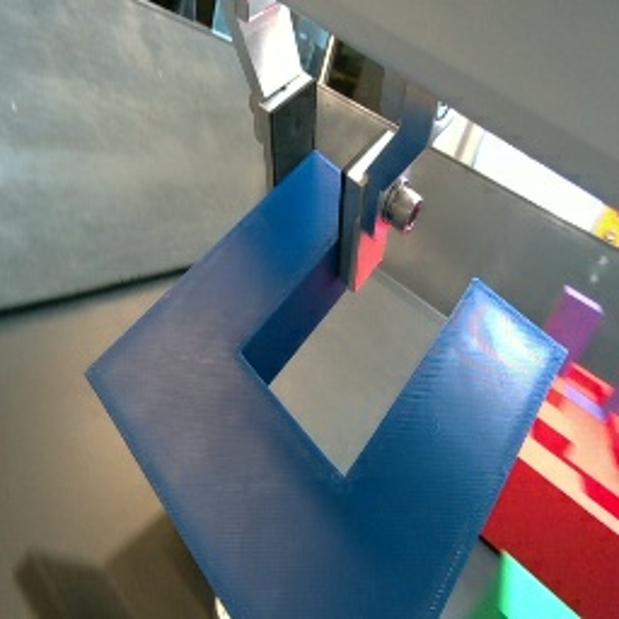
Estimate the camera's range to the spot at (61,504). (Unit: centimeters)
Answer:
16.8 centimeters
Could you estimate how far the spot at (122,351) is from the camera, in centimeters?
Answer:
16.1 centimeters
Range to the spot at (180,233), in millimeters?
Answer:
348 millimeters
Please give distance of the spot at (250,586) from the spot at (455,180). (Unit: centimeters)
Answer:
49.1 centimeters
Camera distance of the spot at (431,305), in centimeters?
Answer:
53.1 centimeters
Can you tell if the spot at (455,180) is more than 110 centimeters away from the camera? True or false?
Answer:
false
